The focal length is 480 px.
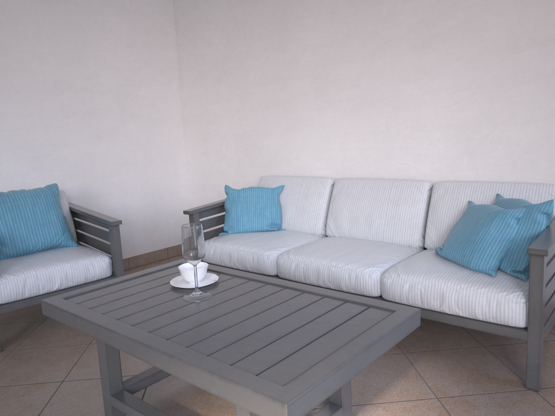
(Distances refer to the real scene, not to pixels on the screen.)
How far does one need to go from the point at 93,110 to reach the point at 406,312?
3026 mm

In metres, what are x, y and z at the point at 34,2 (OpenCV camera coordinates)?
(-1.69, -1.43, 3.34)

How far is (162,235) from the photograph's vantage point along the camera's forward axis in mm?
4283

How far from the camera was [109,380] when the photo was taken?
1.84 meters

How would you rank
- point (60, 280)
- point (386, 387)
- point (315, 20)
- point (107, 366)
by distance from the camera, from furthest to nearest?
point (315, 20), point (60, 280), point (386, 387), point (107, 366)

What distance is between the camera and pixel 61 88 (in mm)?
3519

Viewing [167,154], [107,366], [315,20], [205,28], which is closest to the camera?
[107,366]

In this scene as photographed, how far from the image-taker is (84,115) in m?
3.66

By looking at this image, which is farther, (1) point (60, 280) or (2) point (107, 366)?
(1) point (60, 280)

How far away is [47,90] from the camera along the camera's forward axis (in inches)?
136

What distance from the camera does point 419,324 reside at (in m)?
1.61

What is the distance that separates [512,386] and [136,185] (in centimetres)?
313

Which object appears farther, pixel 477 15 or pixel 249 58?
pixel 249 58

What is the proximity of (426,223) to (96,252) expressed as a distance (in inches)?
79.3

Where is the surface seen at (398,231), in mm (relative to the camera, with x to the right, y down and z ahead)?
(701, 133, 2781)

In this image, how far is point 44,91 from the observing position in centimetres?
343

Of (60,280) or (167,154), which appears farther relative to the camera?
(167,154)

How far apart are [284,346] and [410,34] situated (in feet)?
7.24

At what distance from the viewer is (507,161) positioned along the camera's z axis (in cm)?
263

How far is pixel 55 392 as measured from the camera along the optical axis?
211cm

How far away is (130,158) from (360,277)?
7.88ft

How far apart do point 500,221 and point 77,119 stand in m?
2.99

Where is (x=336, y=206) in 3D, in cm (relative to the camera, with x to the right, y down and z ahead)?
(38, -1, 308)
